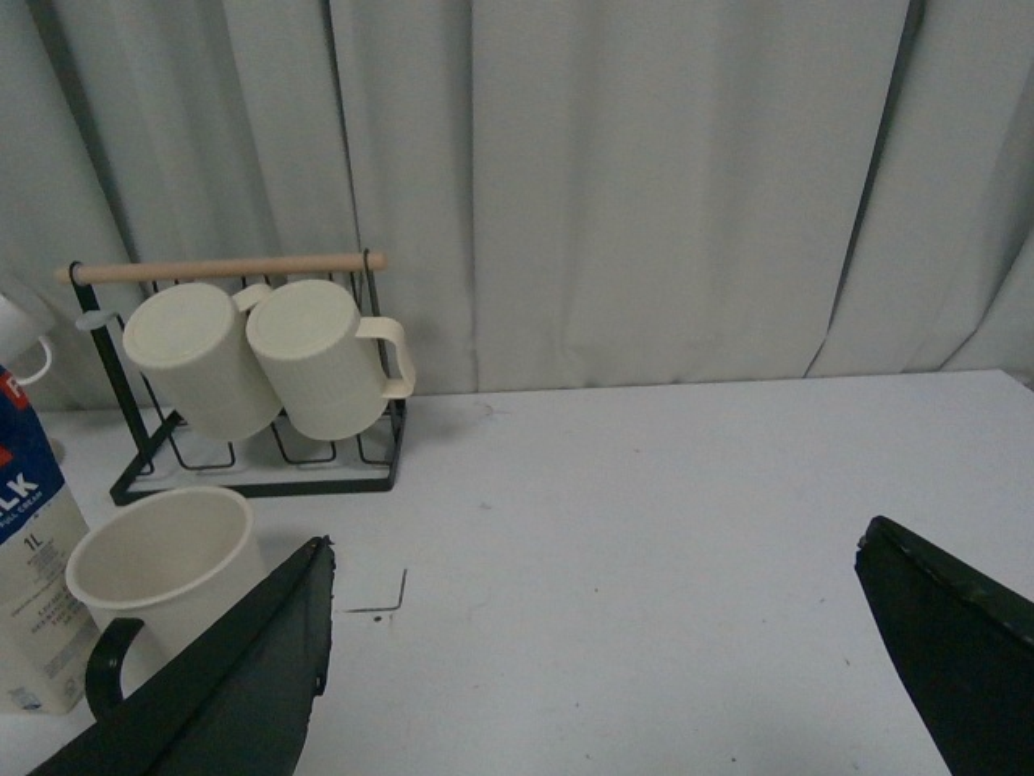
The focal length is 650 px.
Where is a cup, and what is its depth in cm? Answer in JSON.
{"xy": [311, 338], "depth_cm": 42.2}
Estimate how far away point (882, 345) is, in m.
0.620
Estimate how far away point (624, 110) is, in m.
0.487
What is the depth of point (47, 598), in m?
0.336
